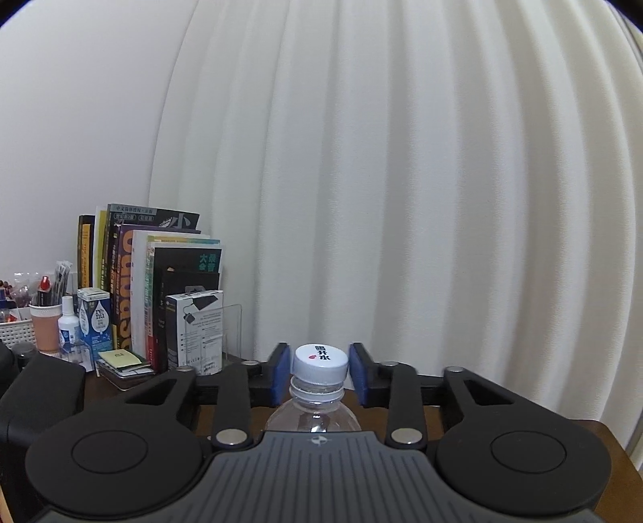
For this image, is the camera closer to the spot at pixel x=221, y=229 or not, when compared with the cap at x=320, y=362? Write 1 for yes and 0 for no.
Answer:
0
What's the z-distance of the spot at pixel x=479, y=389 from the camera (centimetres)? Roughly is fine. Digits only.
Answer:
8
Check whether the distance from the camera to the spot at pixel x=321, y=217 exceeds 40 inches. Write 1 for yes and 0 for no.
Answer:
0
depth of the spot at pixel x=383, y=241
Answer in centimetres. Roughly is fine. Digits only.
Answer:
53
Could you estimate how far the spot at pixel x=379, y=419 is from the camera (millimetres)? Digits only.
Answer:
377
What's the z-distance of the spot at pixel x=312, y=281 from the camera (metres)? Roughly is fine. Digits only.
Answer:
0.57
